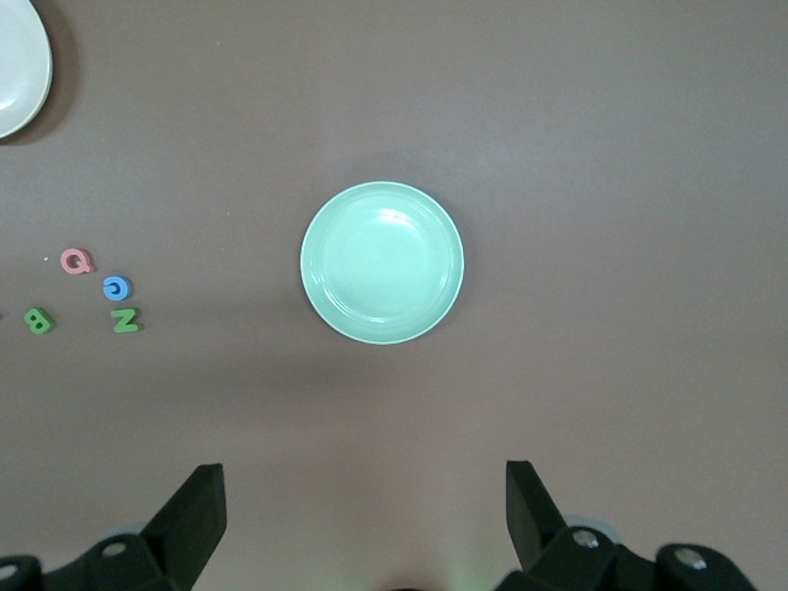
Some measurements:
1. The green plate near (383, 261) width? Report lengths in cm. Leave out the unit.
20.0
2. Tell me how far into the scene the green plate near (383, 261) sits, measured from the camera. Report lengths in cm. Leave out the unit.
59.8
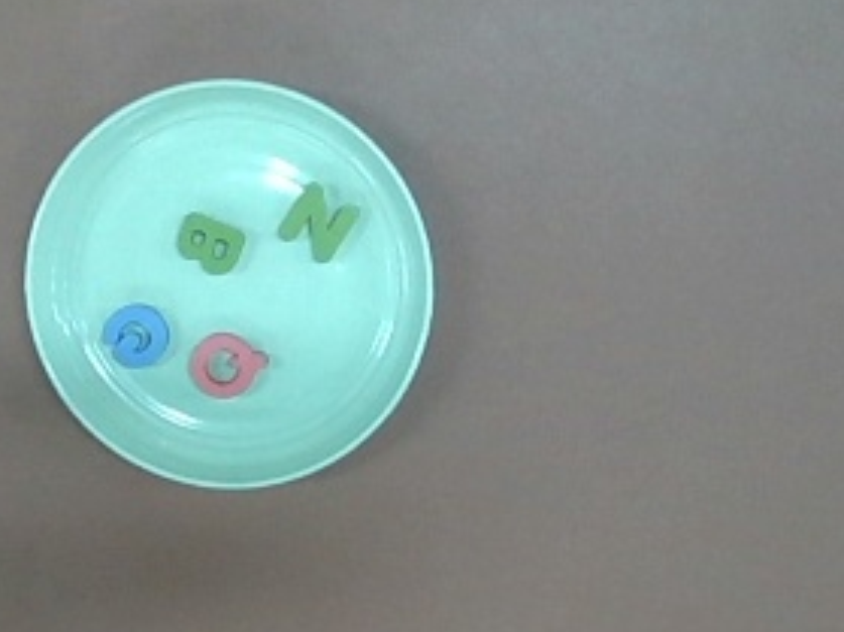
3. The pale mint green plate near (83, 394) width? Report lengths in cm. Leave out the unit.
19.9
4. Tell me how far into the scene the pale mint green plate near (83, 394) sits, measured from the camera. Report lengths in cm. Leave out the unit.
58.6
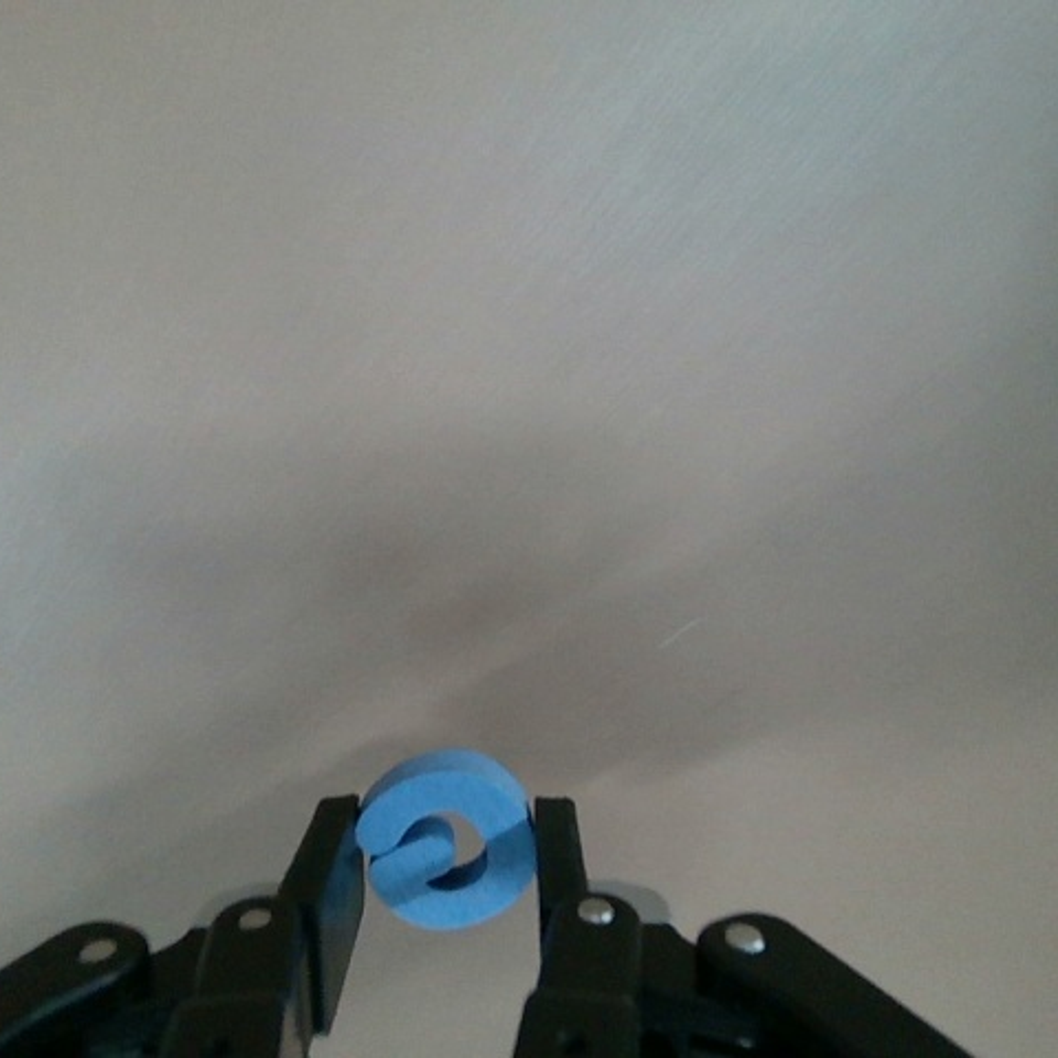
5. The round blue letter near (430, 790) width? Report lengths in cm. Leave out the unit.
3.1
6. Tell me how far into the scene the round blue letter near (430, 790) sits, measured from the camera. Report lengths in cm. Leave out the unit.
14.9
